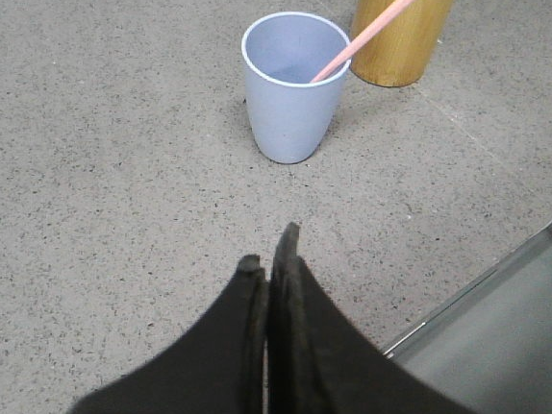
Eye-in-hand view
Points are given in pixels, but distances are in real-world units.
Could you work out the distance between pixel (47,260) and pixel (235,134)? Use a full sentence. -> The distance separating pixel (47,260) and pixel (235,134) is roughly 180 millimetres.
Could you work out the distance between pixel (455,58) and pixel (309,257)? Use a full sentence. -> The distance separating pixel (455,58) and pixel (309,257) is roughly 284 millimetres.
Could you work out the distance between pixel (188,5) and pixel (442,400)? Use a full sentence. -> The distance separating pixel (188,5) and pixel (442,400) is roughly 524 millimetres.
